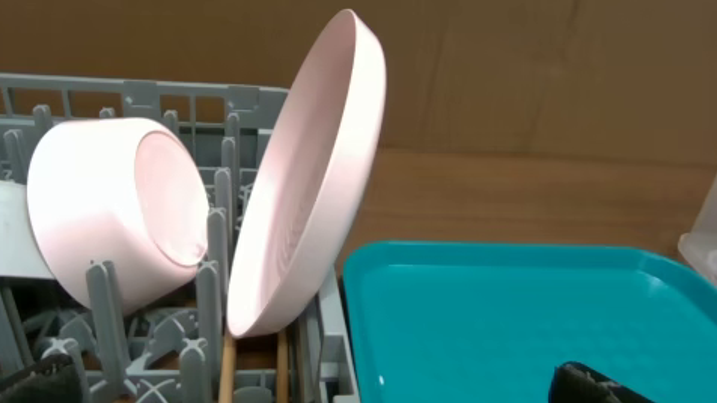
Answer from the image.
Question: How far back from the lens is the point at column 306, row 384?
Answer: 22.3cm

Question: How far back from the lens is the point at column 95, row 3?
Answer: 50.1cm

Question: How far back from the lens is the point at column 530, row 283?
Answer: 41.4cm

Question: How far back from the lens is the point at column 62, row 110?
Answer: 46.6cm

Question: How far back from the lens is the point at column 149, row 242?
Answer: 24.8cm

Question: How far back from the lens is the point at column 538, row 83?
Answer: 60.7cm

